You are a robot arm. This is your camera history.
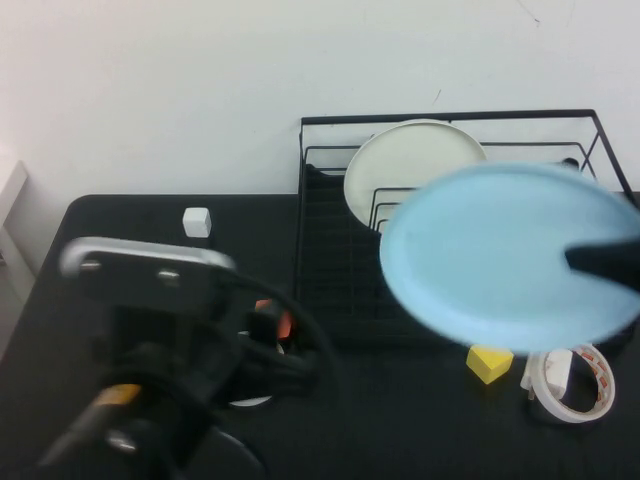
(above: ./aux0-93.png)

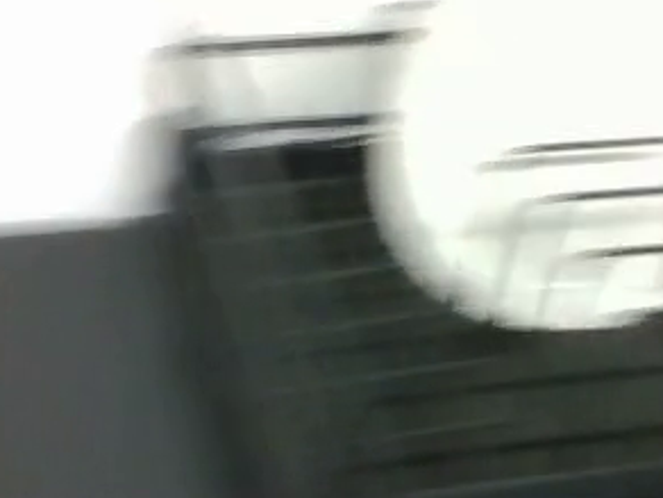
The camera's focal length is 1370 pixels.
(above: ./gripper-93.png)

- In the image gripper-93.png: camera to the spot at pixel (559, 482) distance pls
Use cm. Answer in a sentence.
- It's roughly 53.7 centimetres from the lens.
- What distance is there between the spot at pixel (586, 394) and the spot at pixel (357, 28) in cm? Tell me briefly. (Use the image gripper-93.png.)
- Looks like 20.4 centimetres.
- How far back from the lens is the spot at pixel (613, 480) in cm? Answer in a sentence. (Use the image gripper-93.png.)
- That's 54.0 centimetres.
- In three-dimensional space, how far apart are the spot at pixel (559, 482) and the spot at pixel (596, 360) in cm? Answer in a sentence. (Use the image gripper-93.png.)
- They're about 7.8 centimetres apart.
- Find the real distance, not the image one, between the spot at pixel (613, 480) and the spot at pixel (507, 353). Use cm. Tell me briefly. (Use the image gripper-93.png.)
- About 7.9 centimetres, straight-line.
